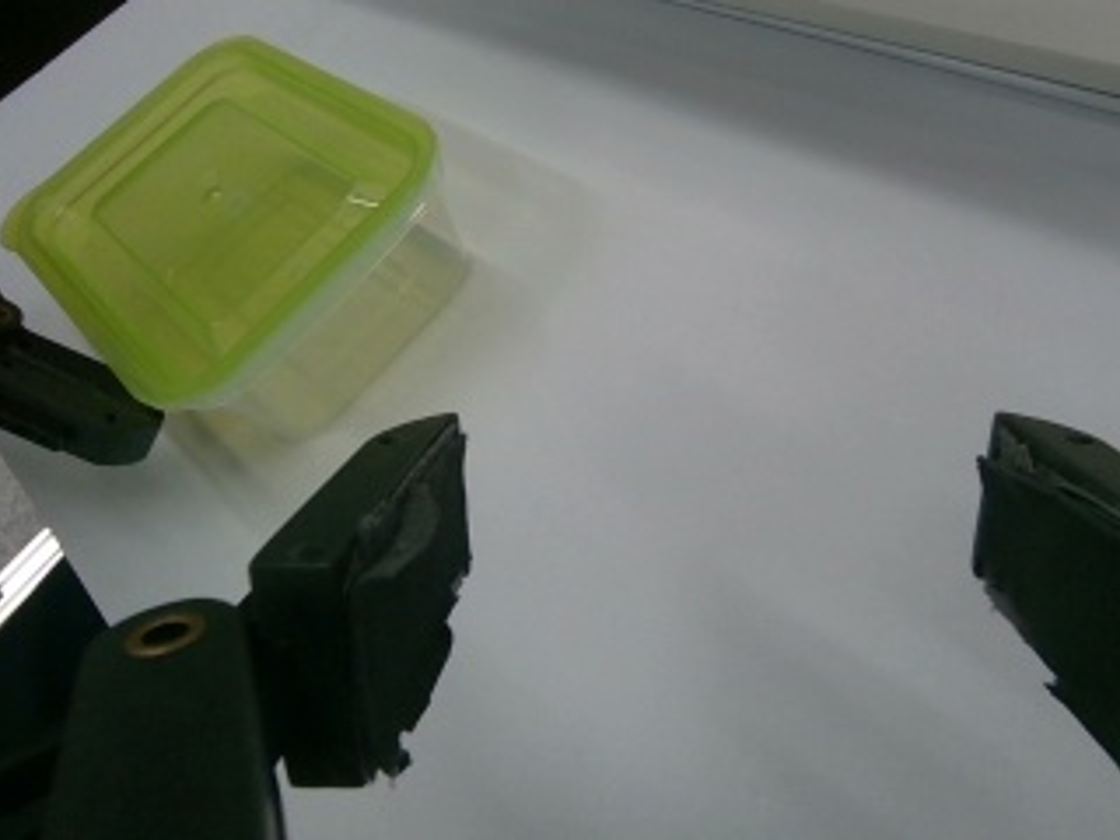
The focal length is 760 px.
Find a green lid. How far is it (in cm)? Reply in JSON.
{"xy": [197, 236], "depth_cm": 23.1}
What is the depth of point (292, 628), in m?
0.07
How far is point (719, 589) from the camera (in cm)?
18.6
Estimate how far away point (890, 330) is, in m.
0.21
